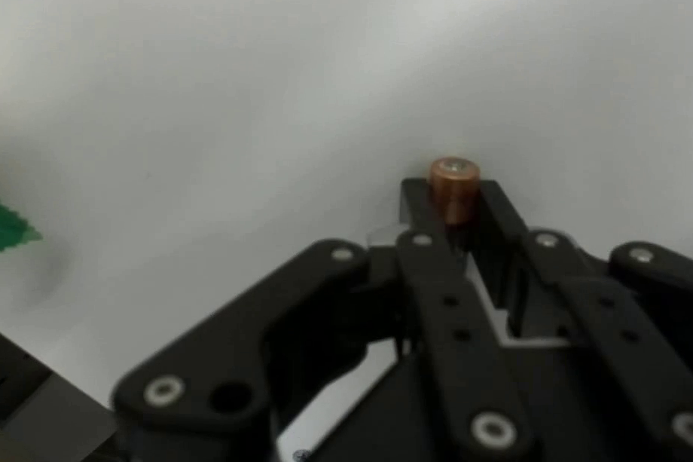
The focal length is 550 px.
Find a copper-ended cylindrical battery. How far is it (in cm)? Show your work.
Location: (453, 192)
Endpoints: (450, 225), (456, 157)
Apparent size = sqrt((456 - 450)^2 + (225 - 157)^2) = 68 px
Physical size ≈ 1.9 cm
Depth = focal length * physical size / apparent size = 550 * 1.9 / 68 = 15.4 cm
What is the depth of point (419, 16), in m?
0.14
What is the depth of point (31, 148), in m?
0.16
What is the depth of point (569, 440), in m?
0.08
